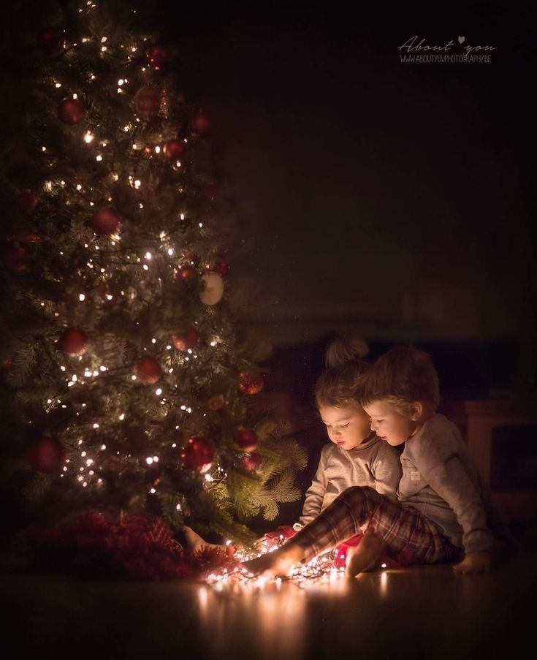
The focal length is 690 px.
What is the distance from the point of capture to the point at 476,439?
2.38m

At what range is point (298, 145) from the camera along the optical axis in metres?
2.56

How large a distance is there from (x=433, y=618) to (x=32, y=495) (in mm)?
1147

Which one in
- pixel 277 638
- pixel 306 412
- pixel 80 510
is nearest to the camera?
pixel 277 638

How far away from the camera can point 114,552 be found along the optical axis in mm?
1949

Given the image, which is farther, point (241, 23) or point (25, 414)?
point (241, 23)

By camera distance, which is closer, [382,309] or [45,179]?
[45,179]

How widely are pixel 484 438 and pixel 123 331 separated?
51.1 inches

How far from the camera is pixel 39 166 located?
1.93 metres

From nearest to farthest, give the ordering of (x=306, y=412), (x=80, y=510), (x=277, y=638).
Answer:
(x=277, y=638) → (x=80, y=510) → (x=306, y=412)

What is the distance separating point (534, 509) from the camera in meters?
2.44

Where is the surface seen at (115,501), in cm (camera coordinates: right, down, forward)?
(-42, 47, 192)

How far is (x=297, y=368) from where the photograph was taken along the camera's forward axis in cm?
245

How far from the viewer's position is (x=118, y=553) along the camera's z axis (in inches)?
76.4

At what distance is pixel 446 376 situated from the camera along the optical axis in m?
2.38

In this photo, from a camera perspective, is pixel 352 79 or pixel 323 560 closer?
pixel 323 560

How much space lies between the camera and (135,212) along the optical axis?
1911 mm

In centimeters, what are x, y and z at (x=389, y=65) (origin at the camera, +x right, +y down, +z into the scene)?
(44, -96, 253)

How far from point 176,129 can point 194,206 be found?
0.22 metres

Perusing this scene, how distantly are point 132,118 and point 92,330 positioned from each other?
0.61 meters

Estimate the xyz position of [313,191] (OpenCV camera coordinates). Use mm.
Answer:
(165, -510, 2566)

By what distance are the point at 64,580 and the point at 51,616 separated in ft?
0.85

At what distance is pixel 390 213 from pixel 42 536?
1603 mm
